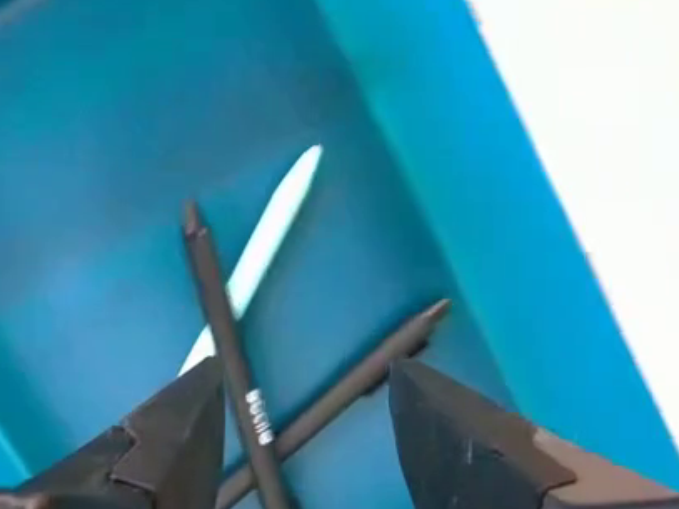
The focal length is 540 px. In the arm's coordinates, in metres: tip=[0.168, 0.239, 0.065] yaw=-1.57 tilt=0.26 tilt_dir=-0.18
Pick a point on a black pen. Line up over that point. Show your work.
Black pen: at (244, 394)
Going straight down, the gripper lands at: (288, 324)
Gap right in the image ≈ -0.016 m
Gap up in the image ≈ -0.024 m
Image right, in the arm's axes = (cos(yaw), sin(yaw)) = (cos(-1.57), sin(-1.57)) = (0.001, -1.000)
Image up, in the arm's axes = (-sin(yaw), cos(yaw)) = (1.000, 0.001)
Move = gap right · image right + gap up · image up = -0.016 · (0.001, -1.000) + (-0.024) · (1.000, 0.001) = (-0.024, 0.016) m
Goal = tip + move = (0.168, 0.239) + (-0.024, 0.016) = (0.144, 0.255) m
Length of the move = √((-0.024)² + 0.016²) = 0.029 m
Lined up before moving (within 0.02 m)? 0.029 ≥ 0.02, so no
